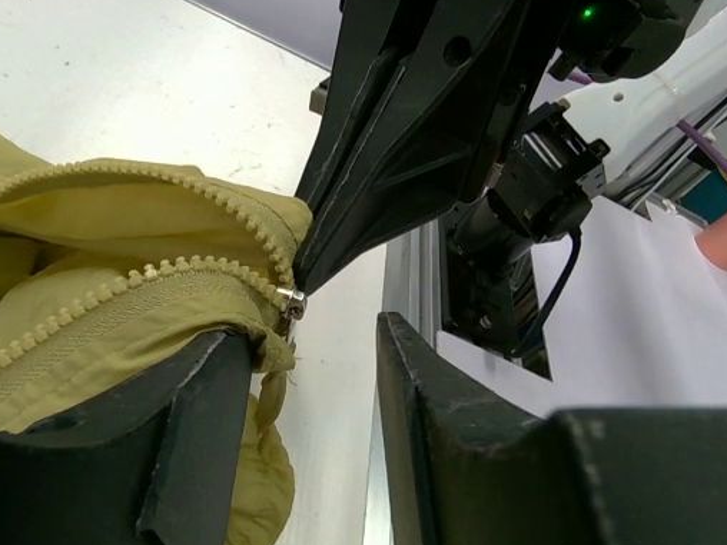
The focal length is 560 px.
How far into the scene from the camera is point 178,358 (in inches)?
4.21

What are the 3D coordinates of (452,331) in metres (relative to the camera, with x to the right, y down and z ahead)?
(0.072, 0.047, 0.461)

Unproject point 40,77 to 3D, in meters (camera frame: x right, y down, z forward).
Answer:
(-0.249, -0.150, 0.415)

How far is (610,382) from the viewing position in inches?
20.87

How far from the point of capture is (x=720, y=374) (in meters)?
0.636

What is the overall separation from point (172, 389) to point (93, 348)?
0.177 feet

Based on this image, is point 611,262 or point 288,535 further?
point 611,262

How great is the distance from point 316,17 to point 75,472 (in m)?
0.683

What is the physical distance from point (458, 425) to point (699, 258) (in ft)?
2.826

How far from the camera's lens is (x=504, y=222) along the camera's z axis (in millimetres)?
473

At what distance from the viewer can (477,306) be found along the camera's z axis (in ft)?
1.595

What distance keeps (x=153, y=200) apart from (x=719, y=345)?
70.5cm

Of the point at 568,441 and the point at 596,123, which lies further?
the point at 596,123

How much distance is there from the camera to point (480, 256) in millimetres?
503

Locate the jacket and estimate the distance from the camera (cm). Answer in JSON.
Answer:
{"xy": [72, 219], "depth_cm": 18.1}

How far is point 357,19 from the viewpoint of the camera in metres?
0.161

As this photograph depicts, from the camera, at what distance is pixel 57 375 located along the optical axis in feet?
0.426

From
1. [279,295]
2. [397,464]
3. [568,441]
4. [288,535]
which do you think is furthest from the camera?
[288,535]
